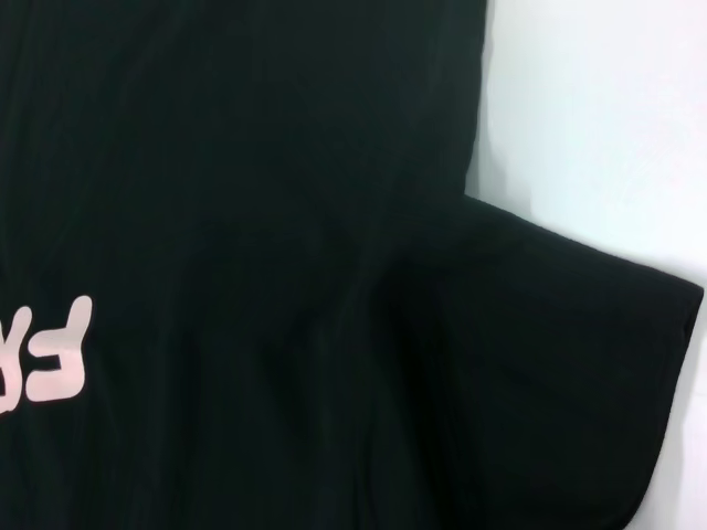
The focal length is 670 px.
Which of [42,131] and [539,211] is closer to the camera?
[539,211]

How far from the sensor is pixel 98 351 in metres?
0.296

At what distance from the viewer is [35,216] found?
0.343 meters

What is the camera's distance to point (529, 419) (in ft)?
0.688

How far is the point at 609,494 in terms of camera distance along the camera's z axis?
195 millimetres

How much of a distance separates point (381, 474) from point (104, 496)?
12.2cm

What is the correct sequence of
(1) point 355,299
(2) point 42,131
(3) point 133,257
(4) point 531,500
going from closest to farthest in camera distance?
(4) point 531,500
(1) point 355,299
(3) point 133,257
(2) point 42,131

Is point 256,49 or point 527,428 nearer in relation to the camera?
point 527,428

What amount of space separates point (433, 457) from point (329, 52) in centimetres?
17.5

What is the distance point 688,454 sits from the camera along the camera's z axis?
0.189 meters

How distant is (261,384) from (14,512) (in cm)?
13.1

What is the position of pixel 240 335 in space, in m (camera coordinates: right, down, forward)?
(-0.048, 0.027, 0.266)

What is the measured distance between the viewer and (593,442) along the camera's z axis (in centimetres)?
20.0

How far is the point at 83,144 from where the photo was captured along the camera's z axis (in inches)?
13.57

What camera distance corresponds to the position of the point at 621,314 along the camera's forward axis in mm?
207

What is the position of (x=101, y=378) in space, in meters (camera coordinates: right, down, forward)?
(-0.112, 0.048, 0.291)

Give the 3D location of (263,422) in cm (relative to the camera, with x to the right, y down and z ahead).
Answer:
(-3.6, 5.8, 25.0)

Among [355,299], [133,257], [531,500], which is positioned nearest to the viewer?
[531,500]

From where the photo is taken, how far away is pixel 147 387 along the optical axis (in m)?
0.278

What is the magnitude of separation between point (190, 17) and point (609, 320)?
252mm

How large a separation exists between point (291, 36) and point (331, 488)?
0.195 m

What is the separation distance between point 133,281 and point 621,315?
0.671 feet

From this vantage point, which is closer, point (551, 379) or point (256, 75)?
point (551, 379)
